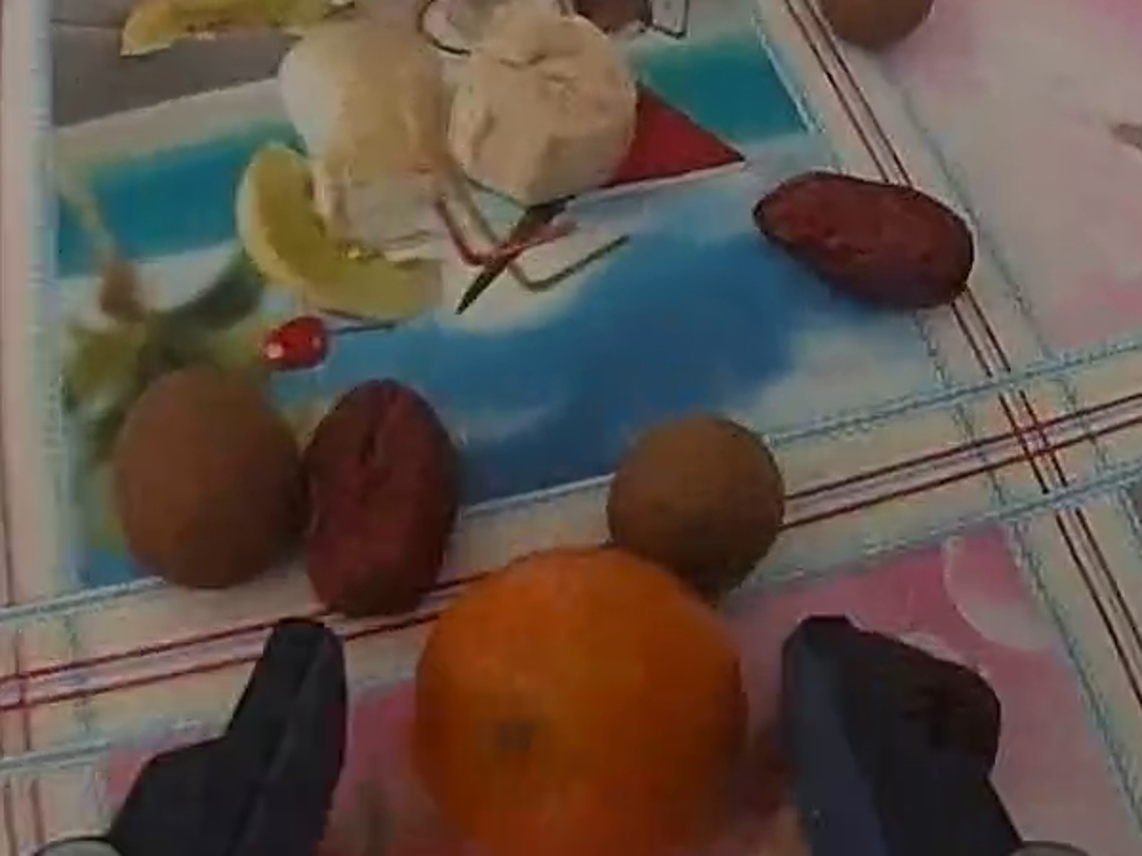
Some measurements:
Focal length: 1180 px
- Cutting the print down the middle and keeping only the right piece, would you still have most of the red date?
- no
- Is the red date more or less of a hazard to an arm working on the right side of the view than to one on the left?
- less
- Suppose a haze effect is added that grows stronger toward the bottom of the picture; which of the red date or the orange seen at (580, 715) looks hazier?
- the orange
- If the photo were read like a map with north at the top, which of the red date or the orange seen at (580, 715) would be further north?
- the red date
